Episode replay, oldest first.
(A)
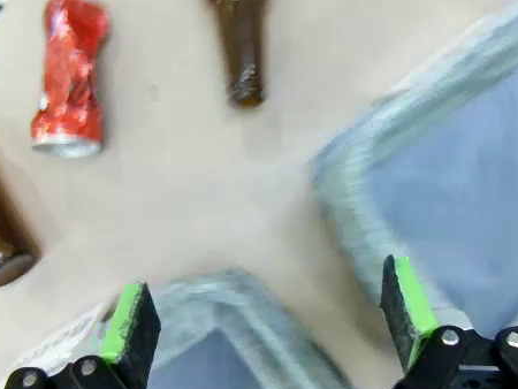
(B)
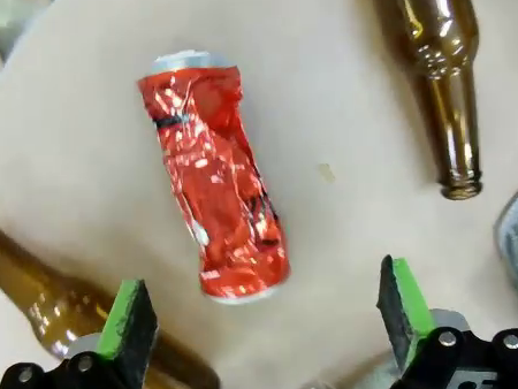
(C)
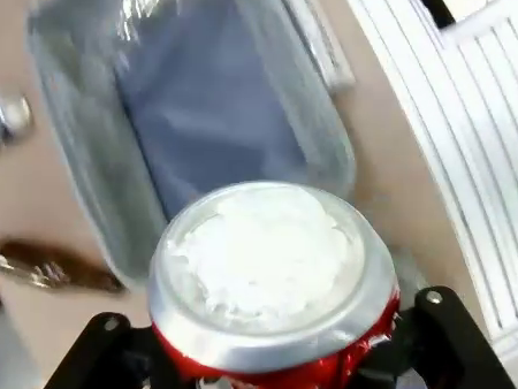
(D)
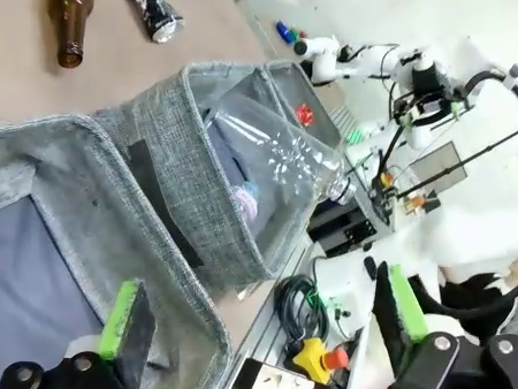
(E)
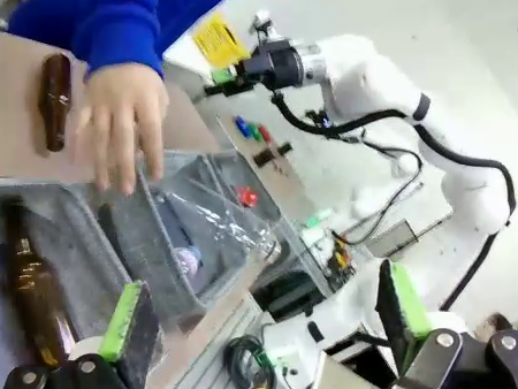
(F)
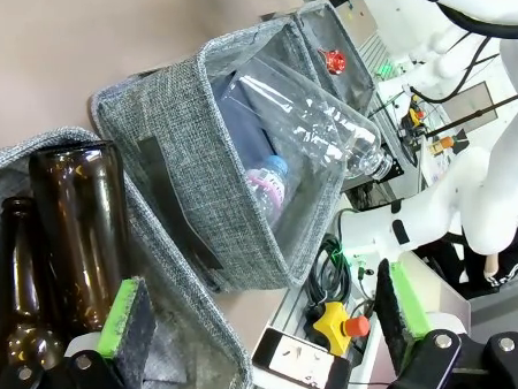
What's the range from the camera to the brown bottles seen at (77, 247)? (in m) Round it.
~0.22m

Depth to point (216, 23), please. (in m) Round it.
~0.57m

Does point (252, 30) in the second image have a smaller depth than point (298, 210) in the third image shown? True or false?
false

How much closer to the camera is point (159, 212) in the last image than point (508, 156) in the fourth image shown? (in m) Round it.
2.43m

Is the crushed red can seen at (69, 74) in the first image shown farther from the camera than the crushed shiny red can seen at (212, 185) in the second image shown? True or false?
true

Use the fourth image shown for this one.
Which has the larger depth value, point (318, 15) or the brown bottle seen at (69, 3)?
point (318, 15)

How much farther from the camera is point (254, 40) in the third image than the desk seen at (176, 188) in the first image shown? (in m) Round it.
0.09m

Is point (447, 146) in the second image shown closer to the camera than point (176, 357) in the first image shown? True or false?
true

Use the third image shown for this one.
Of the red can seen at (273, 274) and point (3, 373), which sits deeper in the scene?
point (3, 373)

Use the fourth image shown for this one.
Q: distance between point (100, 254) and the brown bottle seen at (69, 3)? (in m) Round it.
~0.27m

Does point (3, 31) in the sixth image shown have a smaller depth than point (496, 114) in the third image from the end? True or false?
true

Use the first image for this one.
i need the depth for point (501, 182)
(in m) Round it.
~0.27m

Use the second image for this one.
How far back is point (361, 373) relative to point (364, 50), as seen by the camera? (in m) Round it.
~0.05m

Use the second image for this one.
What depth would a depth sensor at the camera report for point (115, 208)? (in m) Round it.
~0.25m

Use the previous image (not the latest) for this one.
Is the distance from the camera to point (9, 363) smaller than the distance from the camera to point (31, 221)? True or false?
true

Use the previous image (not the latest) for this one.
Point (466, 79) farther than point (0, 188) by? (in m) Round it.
~2.48m

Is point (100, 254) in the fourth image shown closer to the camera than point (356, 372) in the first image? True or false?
false

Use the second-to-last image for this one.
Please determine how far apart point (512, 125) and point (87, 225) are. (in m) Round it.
~3.22m

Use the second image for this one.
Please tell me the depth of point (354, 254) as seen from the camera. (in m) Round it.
~0.26m

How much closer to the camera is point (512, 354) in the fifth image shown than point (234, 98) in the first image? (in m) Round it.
0.18m

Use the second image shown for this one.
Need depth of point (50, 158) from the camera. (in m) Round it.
~0.24m

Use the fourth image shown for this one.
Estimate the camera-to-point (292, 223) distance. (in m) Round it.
~0.52m

